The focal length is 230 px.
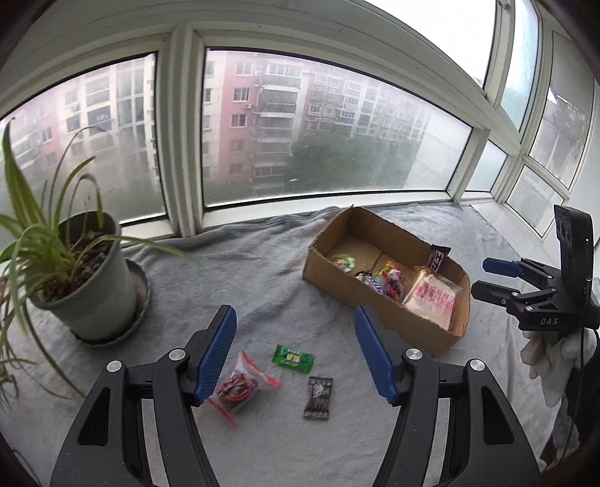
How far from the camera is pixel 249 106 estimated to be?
30.6cm

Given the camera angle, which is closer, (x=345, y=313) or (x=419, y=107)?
(x=345, y=313)

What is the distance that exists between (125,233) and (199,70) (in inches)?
11.34

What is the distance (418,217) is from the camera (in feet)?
1.832

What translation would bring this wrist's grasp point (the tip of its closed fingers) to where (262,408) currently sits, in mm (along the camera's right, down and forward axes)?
(-35, 136, 71)

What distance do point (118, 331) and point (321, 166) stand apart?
450 millimetres

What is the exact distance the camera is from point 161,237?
0.340m

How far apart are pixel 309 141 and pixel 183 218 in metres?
0.261

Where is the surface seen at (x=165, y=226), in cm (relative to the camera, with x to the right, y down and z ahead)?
(-22.5, -3.9, 35.4)

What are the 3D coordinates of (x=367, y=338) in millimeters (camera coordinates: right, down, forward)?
(32, 40, 95)

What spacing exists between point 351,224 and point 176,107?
355 millimetres

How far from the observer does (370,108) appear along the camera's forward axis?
389 millimetres

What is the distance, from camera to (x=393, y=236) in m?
0.397

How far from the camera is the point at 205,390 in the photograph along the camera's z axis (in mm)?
65

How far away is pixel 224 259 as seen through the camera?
1.140ft

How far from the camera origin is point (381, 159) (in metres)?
0.501

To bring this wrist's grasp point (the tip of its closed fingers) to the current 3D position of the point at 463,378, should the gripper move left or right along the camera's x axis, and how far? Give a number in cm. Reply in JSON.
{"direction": "right", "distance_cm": 6.2}

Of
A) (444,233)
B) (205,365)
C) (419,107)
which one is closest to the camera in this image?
(205,365)

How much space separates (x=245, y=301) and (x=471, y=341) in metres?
0.385

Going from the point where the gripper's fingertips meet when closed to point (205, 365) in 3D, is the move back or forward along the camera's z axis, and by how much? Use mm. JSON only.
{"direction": "back", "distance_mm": 60}

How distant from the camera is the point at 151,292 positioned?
0.278 metres

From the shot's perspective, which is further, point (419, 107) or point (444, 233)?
point (444, 233)

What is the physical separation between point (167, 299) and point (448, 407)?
420 millimetres

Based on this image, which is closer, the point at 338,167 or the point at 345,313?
the point at 345,313

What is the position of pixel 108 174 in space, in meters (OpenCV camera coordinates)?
(-0.296, -0.119, 0.261)

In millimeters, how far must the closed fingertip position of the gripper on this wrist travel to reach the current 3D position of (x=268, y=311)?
169

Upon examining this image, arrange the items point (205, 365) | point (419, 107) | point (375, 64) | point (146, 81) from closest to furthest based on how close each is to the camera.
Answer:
1. point (205, 365)
2. point (146, 81)
3. point (375, 64)
4. point (419, 107)
